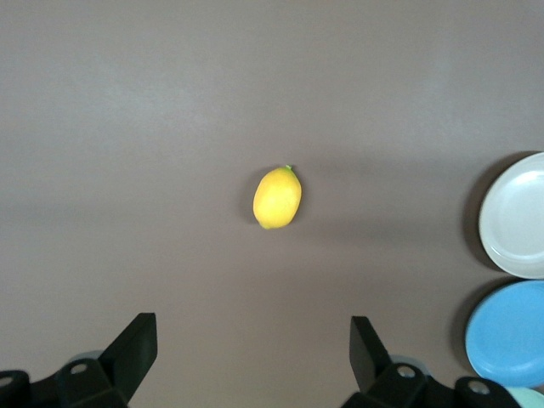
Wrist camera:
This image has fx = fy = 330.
Distance of the blue plate located at (509, 334) from the lens (inches)? Return JSON. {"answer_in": 22}
Does the beige-white plate located at (516, 216) or the yellow lemon located at (278, 198) sit farther from the camera? Return JSON. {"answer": "beige-white plate"}
What's the z-distance of the surface at (173, 128) from the camera (inches)? Return JSON. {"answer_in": 19}
What distance separates the surface at (218, 167) from the camera (inches)? Return JSON. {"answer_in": 19}
Along the camera's depth axis, how much farther is the surface at (233, 258) than the surface at (427, 388) (inches)? Return JSON. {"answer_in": 16}
If I drew a straight line from the surface at (173, 128) to the blue plate located at (509, 334), how long would it be (inches)? Return JSON. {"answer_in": 25}
In the actual world, the beige-white plate located at (516, 216) is how far from the yellow lemon located at (278, 198) (inches)? Return JSON. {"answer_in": 15}
Find the distance between the surface at (218, 167) and the surface at (519, 352). Measure in inches. Return JSON. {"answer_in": 23}
